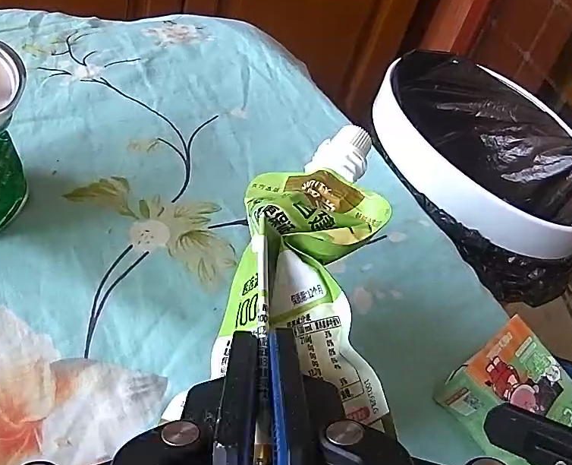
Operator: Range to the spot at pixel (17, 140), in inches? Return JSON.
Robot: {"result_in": 9.1}
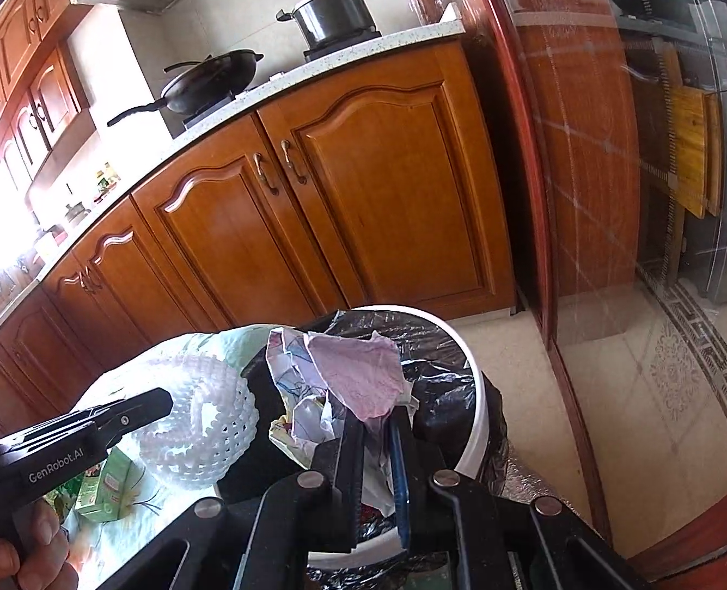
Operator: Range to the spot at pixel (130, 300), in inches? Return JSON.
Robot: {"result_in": 39.4}
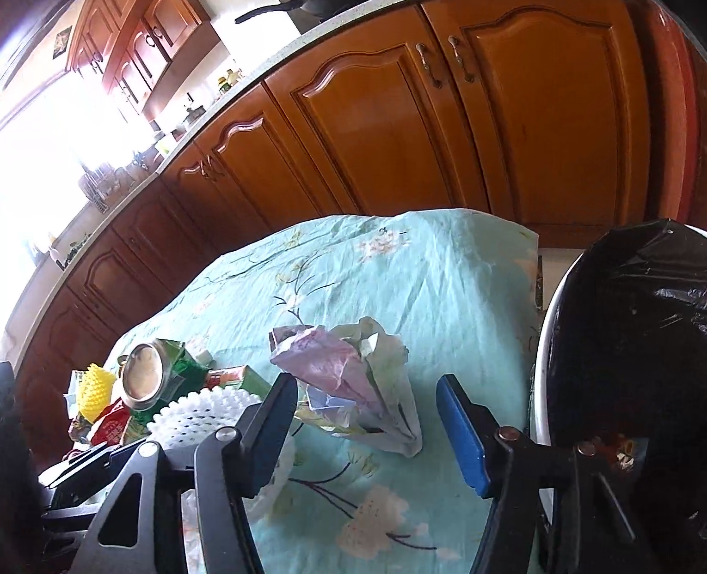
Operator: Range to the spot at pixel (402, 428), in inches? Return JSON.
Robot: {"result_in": 4.6}
